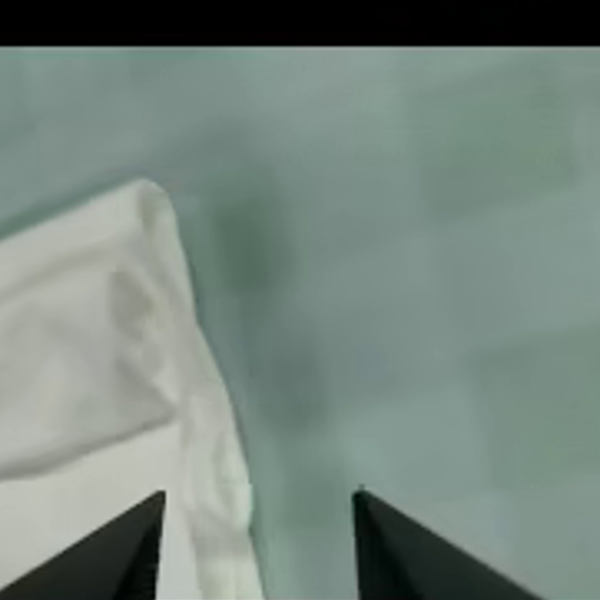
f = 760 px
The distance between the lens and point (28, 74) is 0.274 m.
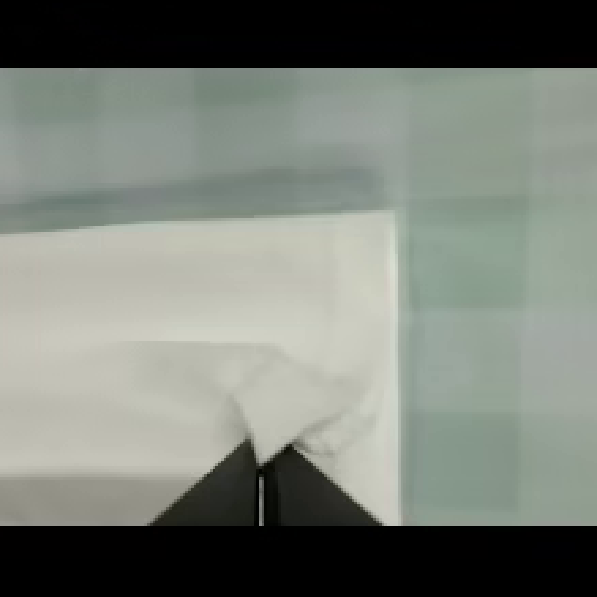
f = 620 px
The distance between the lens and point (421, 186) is 0.228 m.
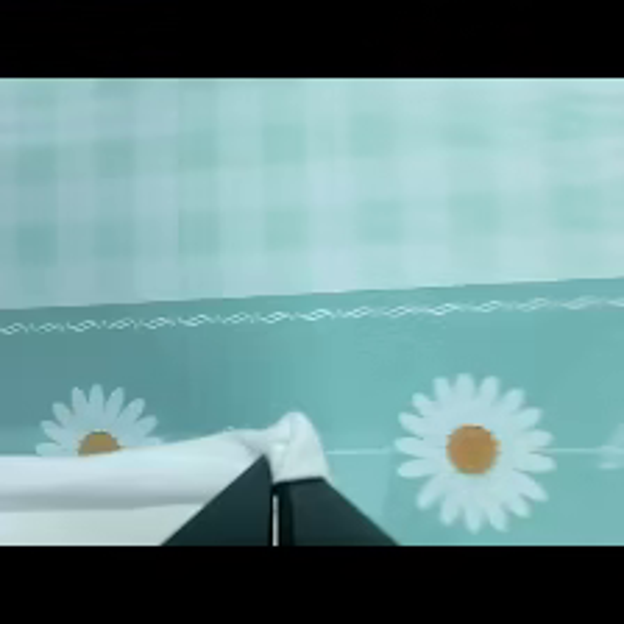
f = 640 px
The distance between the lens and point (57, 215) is 0.589 m.
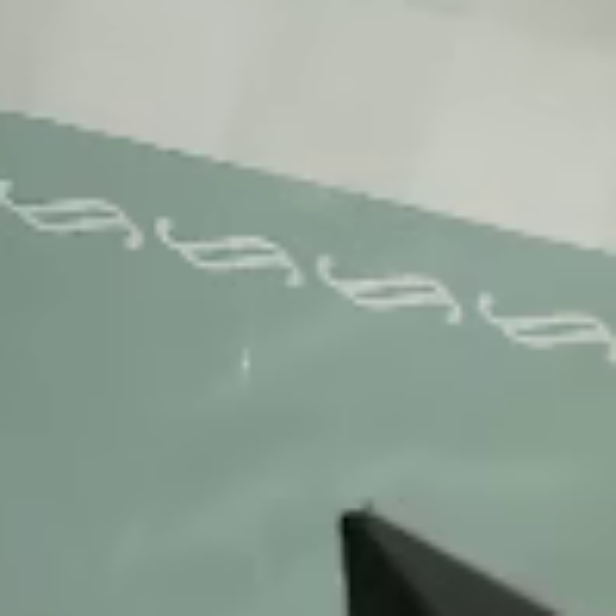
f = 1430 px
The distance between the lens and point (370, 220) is 0.310 m.
